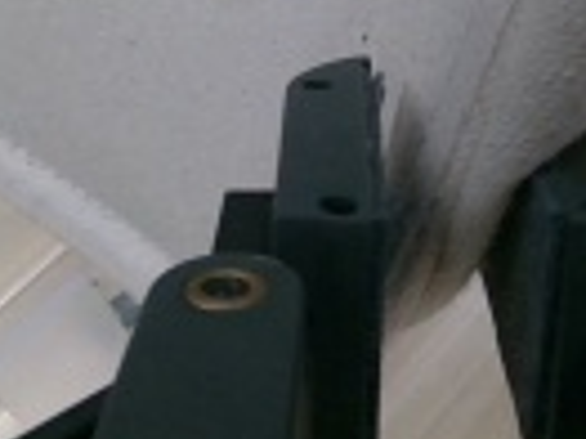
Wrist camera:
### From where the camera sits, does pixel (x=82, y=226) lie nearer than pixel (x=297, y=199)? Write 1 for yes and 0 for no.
0

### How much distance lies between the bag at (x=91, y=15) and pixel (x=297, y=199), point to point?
Around 3.6 inches

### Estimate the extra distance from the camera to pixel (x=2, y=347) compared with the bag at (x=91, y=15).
Around 4.3 inches

